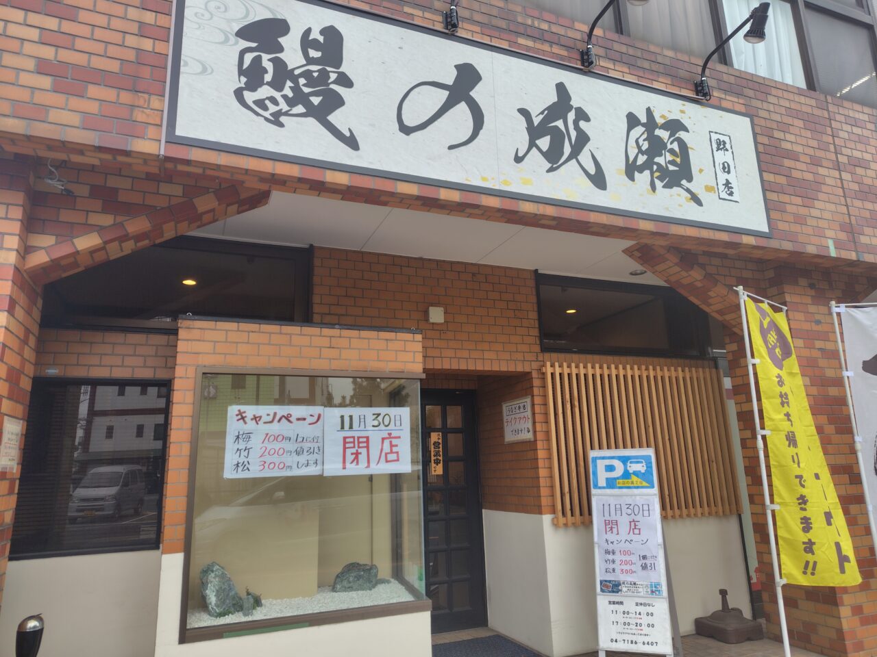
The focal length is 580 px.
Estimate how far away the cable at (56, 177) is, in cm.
266.0
